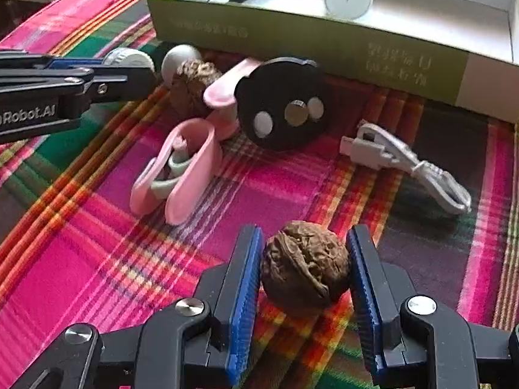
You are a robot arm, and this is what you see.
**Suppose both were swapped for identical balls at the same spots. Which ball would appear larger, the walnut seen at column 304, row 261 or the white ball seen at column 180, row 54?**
the walnut

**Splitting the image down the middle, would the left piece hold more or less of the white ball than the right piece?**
more

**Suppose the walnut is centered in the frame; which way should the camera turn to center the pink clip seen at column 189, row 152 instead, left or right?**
left

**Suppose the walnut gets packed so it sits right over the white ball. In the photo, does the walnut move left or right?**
left

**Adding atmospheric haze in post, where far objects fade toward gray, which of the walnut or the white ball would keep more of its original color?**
the walnut

